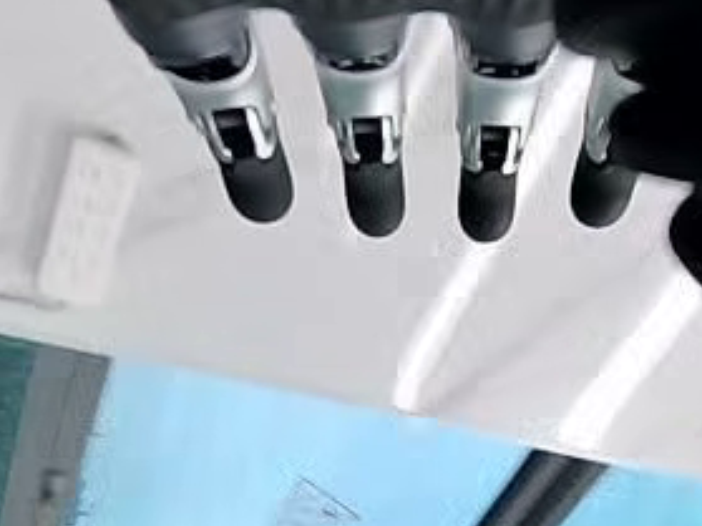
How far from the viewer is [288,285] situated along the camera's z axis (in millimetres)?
979

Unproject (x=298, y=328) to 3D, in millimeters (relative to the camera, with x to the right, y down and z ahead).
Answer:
(-64, 84, 1013)

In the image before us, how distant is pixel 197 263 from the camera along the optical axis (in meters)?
0.962

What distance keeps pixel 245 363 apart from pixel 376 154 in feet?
2.920

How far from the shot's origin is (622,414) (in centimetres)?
113.5

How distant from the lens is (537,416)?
1.120 metres

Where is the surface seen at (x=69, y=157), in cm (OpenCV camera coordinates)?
(-27.9, -10.1, 89.5)

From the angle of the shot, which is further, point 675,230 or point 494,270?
point 494,270

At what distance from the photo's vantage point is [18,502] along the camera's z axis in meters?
1.654

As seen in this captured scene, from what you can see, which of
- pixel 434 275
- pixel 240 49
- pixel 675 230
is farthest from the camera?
pixel 434 275

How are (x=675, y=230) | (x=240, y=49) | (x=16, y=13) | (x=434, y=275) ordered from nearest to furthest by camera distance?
(x=675, y=230) → (x=240, y=49) → (x=16, y=13) → (x=434, y=275)

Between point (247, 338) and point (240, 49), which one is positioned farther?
point (247, 338)

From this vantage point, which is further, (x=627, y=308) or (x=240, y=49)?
(x=627, y=308)

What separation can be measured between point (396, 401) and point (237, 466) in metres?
0.768

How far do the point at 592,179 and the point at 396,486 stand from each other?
174.6 centimetres

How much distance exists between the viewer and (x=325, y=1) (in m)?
0.096

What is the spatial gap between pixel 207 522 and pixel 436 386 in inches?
38.84

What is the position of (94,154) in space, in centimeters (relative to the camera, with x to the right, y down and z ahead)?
(-25.3, -10.3, 88.6)

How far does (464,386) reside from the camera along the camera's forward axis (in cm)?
107.3

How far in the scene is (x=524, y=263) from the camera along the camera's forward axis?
0.971 metres

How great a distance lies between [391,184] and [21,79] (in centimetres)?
74.8

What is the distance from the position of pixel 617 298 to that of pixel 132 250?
59.9 cm

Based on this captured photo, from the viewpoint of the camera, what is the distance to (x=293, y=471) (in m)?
1.759
